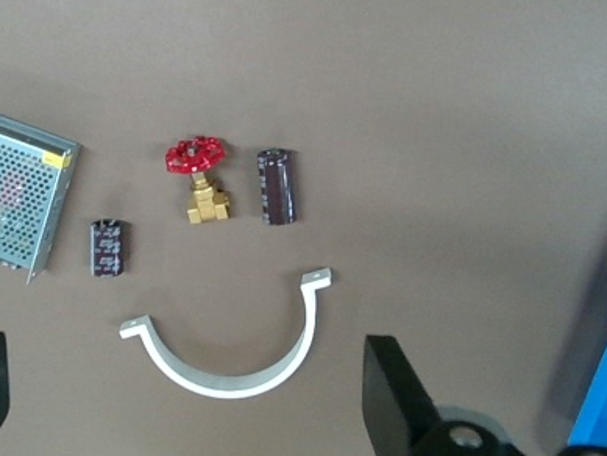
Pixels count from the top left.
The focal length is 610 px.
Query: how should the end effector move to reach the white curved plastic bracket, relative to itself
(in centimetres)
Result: Should be 1.3 centimeters right, 19.9 centimeters down and 37.3 centimeters forward.
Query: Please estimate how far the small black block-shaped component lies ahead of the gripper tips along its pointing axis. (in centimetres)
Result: About 36.8 centimeters, forward only.
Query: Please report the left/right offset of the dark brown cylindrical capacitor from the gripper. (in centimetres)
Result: About 5.5 centimeters right, I think.
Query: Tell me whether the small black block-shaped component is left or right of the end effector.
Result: Going by the photo, left.
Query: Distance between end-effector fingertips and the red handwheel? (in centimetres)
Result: About 34.5 centimeters from the red handwheel.
